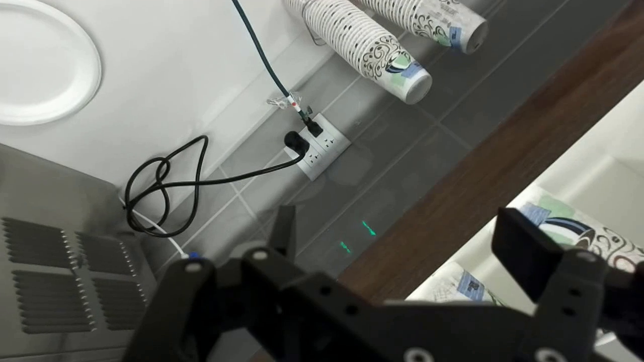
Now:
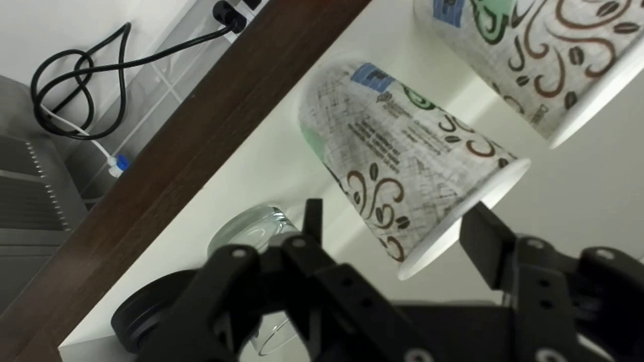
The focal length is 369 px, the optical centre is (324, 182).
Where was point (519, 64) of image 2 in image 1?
hidden
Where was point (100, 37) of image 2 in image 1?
[178, 145]
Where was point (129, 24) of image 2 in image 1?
[205, 137]
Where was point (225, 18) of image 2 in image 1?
[296, 146]
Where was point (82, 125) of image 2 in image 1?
[159, 222]
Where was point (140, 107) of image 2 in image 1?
[209, 208]
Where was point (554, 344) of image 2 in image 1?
on the gripper
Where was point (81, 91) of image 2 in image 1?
[159, 190]
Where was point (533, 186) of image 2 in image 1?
hidden
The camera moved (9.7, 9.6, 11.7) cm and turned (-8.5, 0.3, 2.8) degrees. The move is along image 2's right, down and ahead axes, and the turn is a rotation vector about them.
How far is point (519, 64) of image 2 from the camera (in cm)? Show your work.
Same point in image 1: hidden, so can't triangulate
Depth ≈ 18.2 cm
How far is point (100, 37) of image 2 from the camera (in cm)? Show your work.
Same point in image 1: (178, 145)
Lens distortion: small
Without the rotation = (178, 145) rotated by (8.5, -0.3, -2.8) degrees = (169, 96)
Parallax in x = 169 − 100 = 69 px
Pixels from centre = 169 − 324 = -155 px
Depth = (focal length × move right − pixels from centre × move ahead) ÷ parallax = (369 × 9.7 − (-155) × 11.7) ÷ 69 = (3579.3 − (-1813.5)) ÷ 69 = 5392.8 ÷ 69 = 78.2 cm
